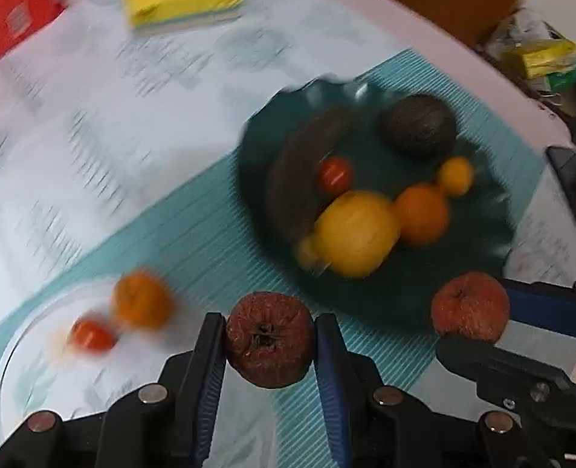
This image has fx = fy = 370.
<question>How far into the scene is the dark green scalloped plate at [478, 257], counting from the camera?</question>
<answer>0.272 m</answer>
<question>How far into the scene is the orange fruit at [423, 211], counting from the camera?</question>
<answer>0.253 m</answer>
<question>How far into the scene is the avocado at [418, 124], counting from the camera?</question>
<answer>0.286 m</answer>
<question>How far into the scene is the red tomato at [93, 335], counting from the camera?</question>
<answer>0.200 m</answer>
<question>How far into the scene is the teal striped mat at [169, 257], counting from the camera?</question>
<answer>0.255 m</answer>
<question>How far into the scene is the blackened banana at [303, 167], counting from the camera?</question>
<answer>0.264 m</answer>
